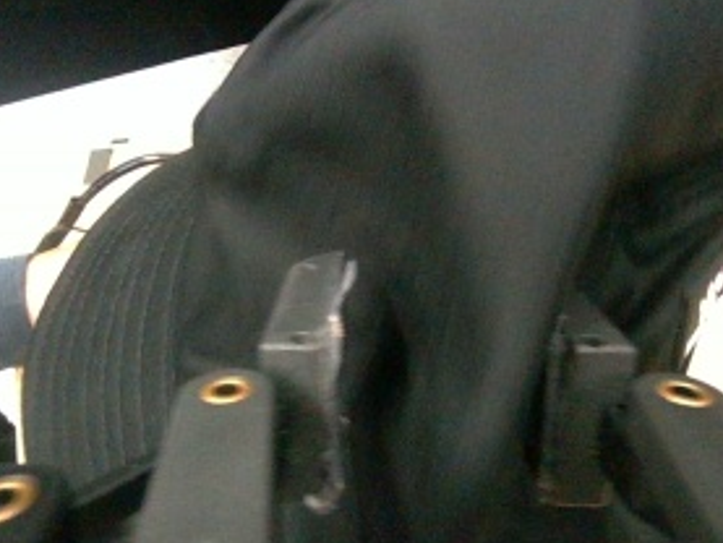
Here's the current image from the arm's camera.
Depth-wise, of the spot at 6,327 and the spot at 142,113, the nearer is the spot at 6,327.
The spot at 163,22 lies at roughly 1.29 meters from the camera.
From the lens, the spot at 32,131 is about 1.33 meters away.
